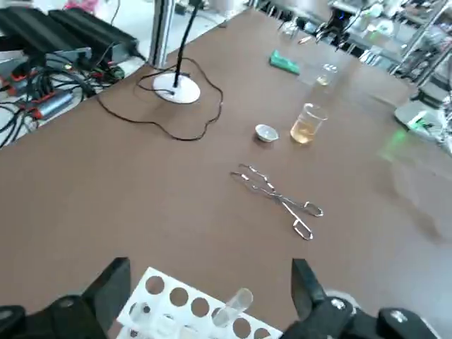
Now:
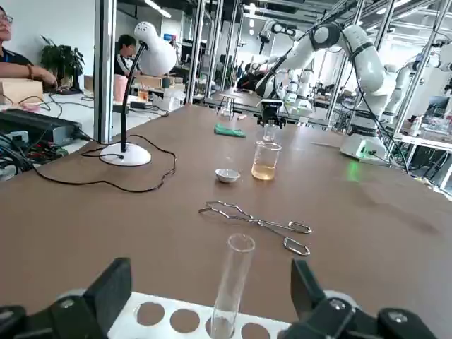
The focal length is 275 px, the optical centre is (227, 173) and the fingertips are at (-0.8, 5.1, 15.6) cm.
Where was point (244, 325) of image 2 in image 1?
[237, 320]
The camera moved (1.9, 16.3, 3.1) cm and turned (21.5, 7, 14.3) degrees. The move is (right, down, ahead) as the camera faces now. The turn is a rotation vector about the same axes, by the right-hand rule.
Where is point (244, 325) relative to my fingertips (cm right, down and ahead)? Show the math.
In image 1: (237, 320)
Lens distortion: small
Corrected for the turn = (237, 320) rotated by (-21.5, -7, -14.3) degrees = (265, 487)
Shift in y = 487 - 325 = 162 px
Pixels from centre = 487 - 173 = 314 px
Depth = (focal length * move down - pixels from centre * move ahead) / shift = (275 * 16.3 - 314 * 3.1) / 162 = (4482.5 - 973.4) / 162 = 3509.1 / 162 = 21.7 cm
Right of the camera: about 1.4 cm
Down from the camera: about 12.2 cm
From the fingertips = (right, down, depth) - fingertips = (1.4, 12.2, 21.7) - (-0.8, 5.1, 15.6) = (2.2, 7.1, 6.1) cm
Is that point where the fingertips would close? no
